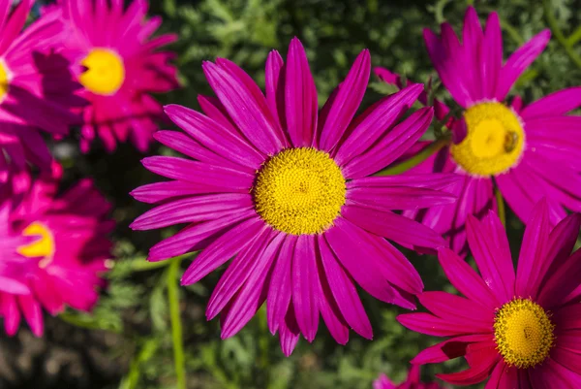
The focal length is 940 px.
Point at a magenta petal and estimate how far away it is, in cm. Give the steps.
Location: (193, 210)
Opposite edges: (130, 225), (251, 198)
Size in the image = √((251 − 130)² + (225 − 198)²) = 124 px
True size ≈ 2.8 cm
Distance = focal length × true size / size in the image = 940 × 2.8 / 124 = 21.2 cm
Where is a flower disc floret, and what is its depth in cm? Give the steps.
Location: (299, 191)
Opposite edges: (255, 199), (344, 183)
Size in the image = √((344 − 255)² + (199 − 183)²) = 90 px
True size ≈ 2.1 cm
Distance = focal length × true size / size in the image = 940 × 2.1 / 90 = 21.9 cm
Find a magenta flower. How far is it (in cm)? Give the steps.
Location: (291, 199)
Opposite edges: (167, 112), (419, 277)
Size in the image = √((419 − 167)² + (277 − 112)²) = 301 px
True size ≈ 6.9 cm
Distance = focal length × true size / size in the image = 940 × 6.9 / 301 = 21.5 cm
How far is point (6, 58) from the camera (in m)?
0.249
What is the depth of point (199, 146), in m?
0.211
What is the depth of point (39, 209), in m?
0.280
